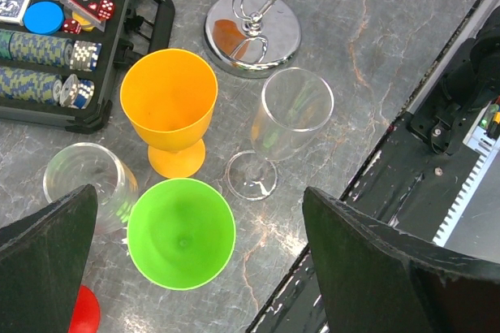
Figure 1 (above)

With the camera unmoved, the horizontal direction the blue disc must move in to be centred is right.
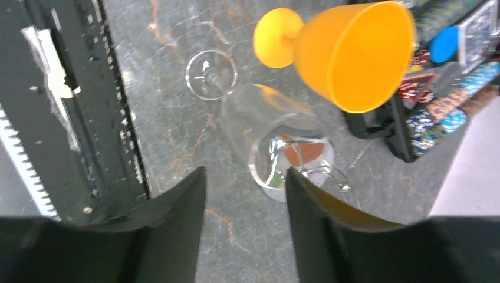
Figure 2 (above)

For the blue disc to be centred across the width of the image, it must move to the left.
